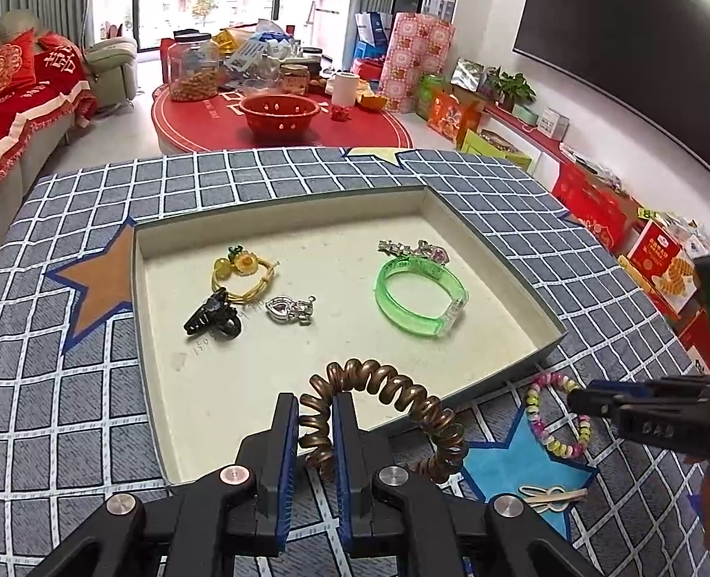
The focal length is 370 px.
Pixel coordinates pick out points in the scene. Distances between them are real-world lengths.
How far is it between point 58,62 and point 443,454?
2208 mm

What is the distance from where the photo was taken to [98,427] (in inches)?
6.72

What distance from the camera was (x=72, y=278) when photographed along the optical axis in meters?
0.246

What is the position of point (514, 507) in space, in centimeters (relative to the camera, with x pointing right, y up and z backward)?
(3.5, -4.5, -6.3)

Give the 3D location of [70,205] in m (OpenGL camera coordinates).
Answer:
(-0.315, 0.100, -0.318)

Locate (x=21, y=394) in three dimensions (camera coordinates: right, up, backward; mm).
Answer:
(-224, -69, -167)

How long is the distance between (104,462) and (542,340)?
32.5 centimetres

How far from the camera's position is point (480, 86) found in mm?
2253

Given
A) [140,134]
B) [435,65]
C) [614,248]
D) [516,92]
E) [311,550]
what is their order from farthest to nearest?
[435,65] → [516,92] → [140,134] → [614,248] → [311,550]

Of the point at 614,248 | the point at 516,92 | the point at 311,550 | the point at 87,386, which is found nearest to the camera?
the point at 311,550

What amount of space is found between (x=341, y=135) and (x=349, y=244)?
60.4 cm

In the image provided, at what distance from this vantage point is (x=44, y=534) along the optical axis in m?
0.114

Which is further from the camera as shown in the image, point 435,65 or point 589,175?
point 435,65

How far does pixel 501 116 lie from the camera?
1.962m

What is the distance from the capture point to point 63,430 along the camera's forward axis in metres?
0.161

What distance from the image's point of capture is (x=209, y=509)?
0.195 ft

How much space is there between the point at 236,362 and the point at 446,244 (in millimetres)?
235

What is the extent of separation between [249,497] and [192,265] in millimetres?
244

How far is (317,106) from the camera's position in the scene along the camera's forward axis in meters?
0.765

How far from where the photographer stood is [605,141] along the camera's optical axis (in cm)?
161.0

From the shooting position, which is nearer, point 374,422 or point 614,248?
point 374,422

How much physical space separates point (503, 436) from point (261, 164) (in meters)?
0.390

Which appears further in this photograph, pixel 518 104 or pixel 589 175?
pixel 518 104
